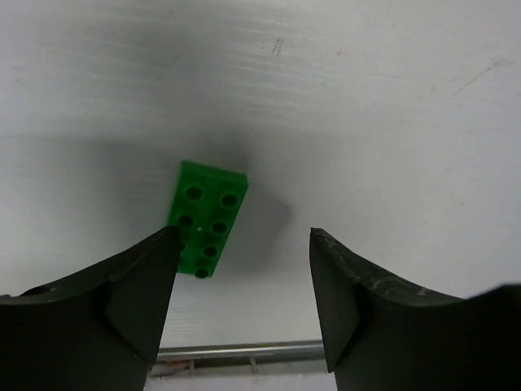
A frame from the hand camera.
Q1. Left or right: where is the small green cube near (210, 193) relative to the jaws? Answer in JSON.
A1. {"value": "left"}

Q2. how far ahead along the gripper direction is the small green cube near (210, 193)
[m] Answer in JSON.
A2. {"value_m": 0.013}

